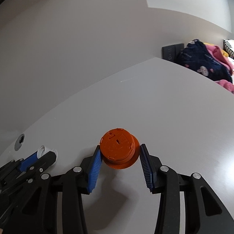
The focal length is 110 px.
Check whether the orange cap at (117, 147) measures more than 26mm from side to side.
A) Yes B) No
A)

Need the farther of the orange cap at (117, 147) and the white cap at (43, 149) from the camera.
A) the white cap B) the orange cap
A)

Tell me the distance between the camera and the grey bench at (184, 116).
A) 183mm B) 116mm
A)

